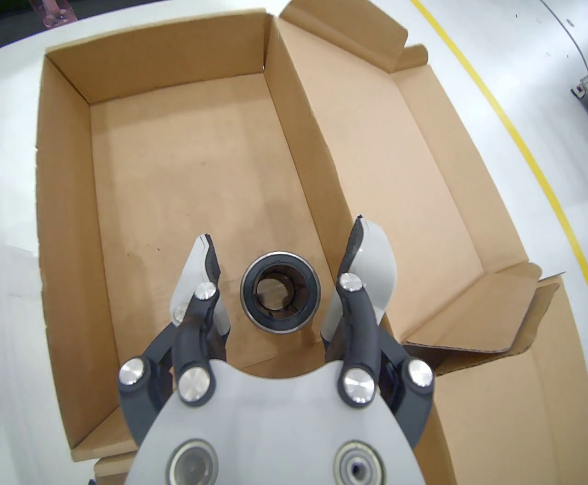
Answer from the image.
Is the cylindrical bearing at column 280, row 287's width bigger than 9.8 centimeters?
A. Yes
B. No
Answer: B.
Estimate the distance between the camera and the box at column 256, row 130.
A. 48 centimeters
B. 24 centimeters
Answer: B.
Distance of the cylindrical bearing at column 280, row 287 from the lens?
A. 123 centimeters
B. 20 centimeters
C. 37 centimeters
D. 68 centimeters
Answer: B.
